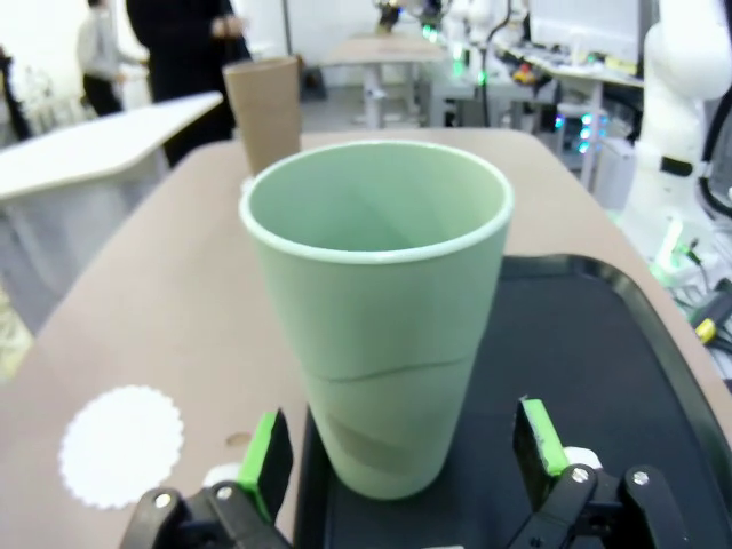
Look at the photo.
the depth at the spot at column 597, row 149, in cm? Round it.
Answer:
Maybe 190 centimetres.
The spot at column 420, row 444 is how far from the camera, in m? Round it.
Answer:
Maybe 0.16 metres.
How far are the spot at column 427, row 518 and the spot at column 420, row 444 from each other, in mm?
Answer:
59 millimetres or so.
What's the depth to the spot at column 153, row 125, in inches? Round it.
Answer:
Somewhere near 38 inches.
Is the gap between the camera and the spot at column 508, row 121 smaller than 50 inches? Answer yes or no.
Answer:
No.
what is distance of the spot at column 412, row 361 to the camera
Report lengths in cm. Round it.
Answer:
Maybe 12 centimetres.
